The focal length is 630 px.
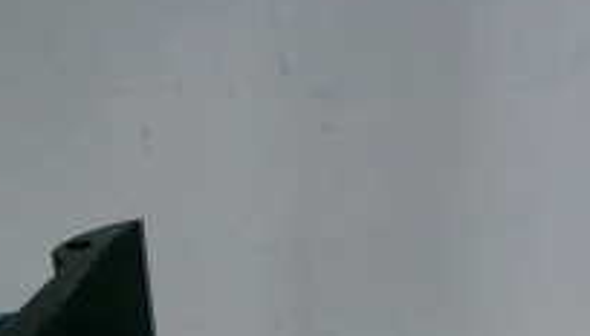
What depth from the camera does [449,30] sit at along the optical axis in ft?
1.032

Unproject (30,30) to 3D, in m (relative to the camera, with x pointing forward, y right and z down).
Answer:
(0.280, -0.113, -0.058)

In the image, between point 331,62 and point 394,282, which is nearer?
point 331,62

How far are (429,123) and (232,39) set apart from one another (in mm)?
107

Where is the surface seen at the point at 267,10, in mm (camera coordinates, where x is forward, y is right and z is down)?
(296, -12, -72)

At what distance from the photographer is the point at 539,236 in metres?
0.349

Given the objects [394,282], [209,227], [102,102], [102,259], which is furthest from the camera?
[394,282]

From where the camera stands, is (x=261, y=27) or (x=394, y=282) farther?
(x=394, y=282)

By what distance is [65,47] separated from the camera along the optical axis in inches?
11.16

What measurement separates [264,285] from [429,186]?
0.101 m

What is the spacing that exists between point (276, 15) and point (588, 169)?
0.636 ft

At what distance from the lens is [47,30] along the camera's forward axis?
28.1 centimetres

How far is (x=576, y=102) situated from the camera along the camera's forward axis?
336 mm

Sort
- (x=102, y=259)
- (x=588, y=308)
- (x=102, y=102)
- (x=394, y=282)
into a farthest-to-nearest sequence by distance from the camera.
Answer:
1. (x=588, y=308)
2. (x=394, y=282)
3. (x=102, y=102)
4. (x=102, y=259)

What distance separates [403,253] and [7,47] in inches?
8.39

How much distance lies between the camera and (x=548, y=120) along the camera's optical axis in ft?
1.099

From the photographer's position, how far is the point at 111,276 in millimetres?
88

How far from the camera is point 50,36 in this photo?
28.2cm

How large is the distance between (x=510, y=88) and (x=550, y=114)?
2.9 cm

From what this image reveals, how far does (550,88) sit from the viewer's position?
0.332 m

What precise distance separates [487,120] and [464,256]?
0.076 meters

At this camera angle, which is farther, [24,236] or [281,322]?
[281,322]

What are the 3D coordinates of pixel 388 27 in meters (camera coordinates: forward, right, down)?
(0.308, 0.046, -0.068)
